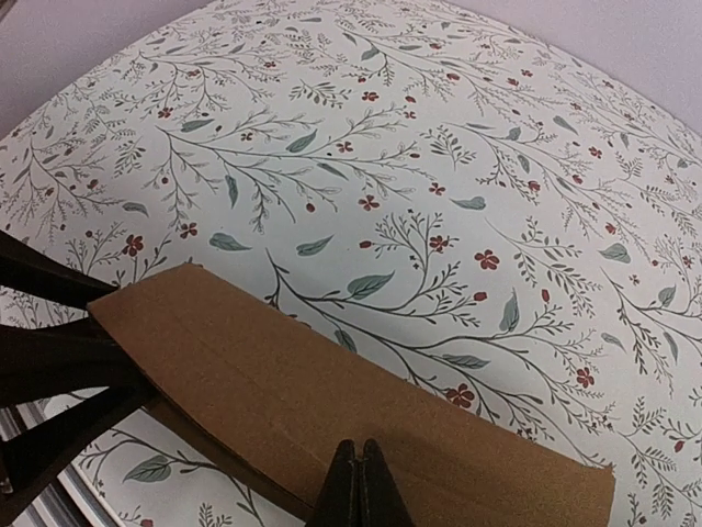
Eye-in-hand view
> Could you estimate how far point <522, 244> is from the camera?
Approx. 25.3 cm
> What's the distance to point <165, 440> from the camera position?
Approx. 17.9 cm
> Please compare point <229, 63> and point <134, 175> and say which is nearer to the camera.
Point <134, 175>
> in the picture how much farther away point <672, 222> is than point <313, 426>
Approx. 17.4 cm
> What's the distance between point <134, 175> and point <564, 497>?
Approx. 35.6 cm
